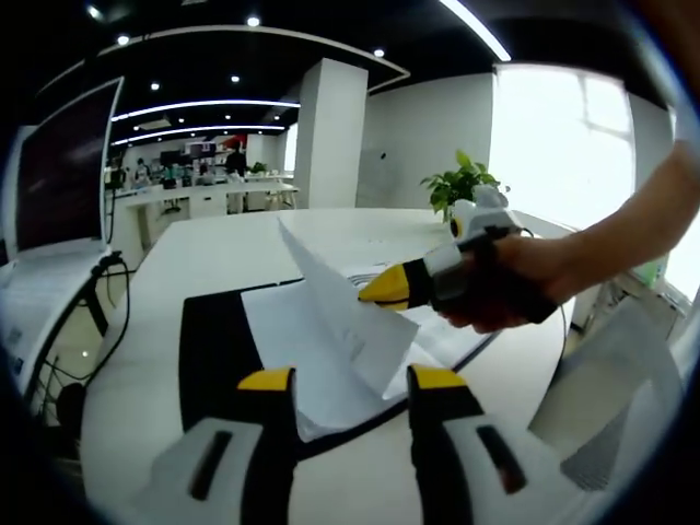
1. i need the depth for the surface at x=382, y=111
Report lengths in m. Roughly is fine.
Approx. 3.4 meters.
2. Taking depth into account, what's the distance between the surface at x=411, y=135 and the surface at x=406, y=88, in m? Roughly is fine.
Approx. 0.9 meters.
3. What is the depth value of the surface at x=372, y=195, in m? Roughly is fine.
Approx. 3.8 meters.
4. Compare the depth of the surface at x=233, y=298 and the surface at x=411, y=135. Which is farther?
The surface at x=411, y=135.
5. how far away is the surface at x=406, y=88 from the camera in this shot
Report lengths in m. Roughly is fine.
Approx. 2.9 meters.
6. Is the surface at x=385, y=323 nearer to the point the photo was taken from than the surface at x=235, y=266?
Yes.
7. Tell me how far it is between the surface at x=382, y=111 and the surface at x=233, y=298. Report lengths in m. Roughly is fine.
Approx. 4.1 meters.
